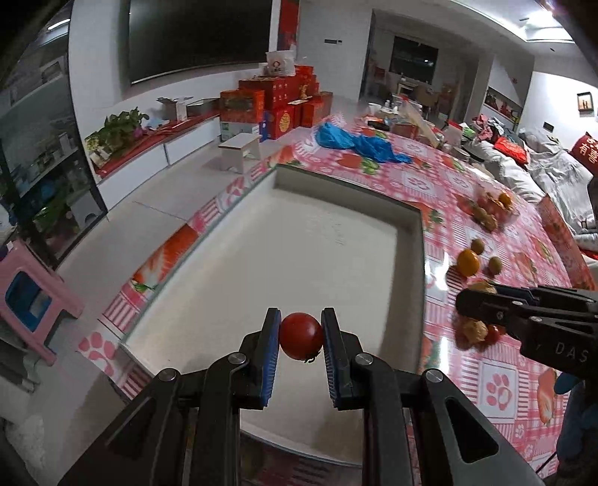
What's the front-to-back distance from the point at x=409, y=135 to the point at x=397, y=99, relative to the camera? Give it in centimeters. -> Depth difference is 32.0 centimeters.
closer one? the point at x=253, y=175 / the point at x=153, y=191 -> The point at x=253, y=175 is in front.
How far does the point at x=353, y=166 sit from the point at x=397, y=99? Give it in centimeters. -> About 109.8 centimeters apart.
what is distance of the point at x=353, y=166 to the camera
Give it in centimeters. -> The point at x=353, y=166 sits about 41.3 centimeters away.
The point at x=145, y=120 or the point at x=480, y=316, farther from camera? -> The point at x=145, y=120.
